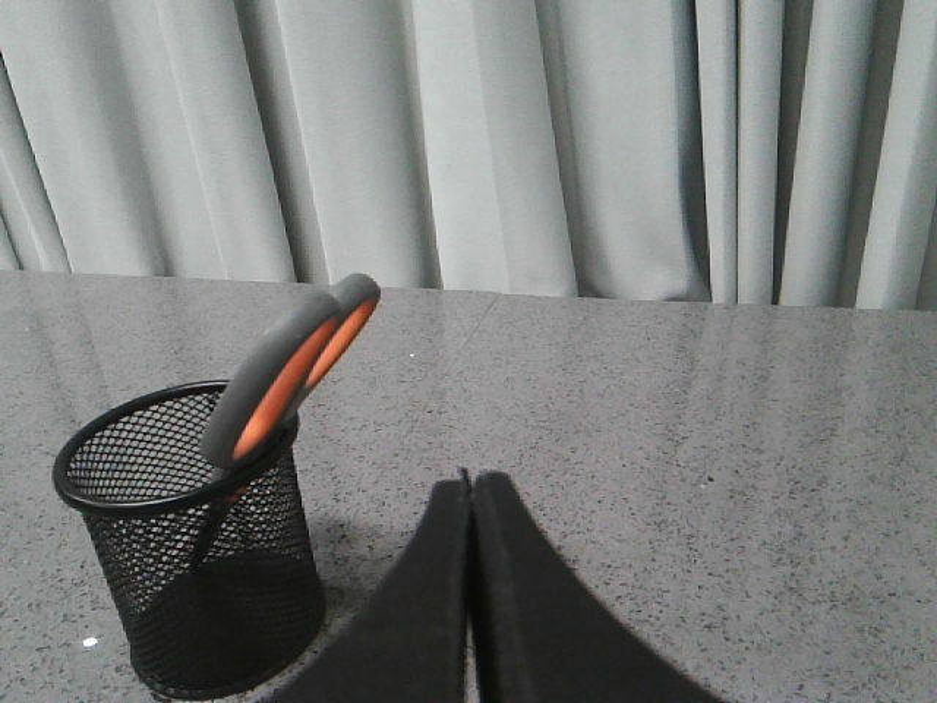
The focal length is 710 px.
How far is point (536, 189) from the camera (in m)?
0.603
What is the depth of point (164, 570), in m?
0.253
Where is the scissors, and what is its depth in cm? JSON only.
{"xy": [300, 347], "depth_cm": 20.2}
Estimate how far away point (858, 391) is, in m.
0.455
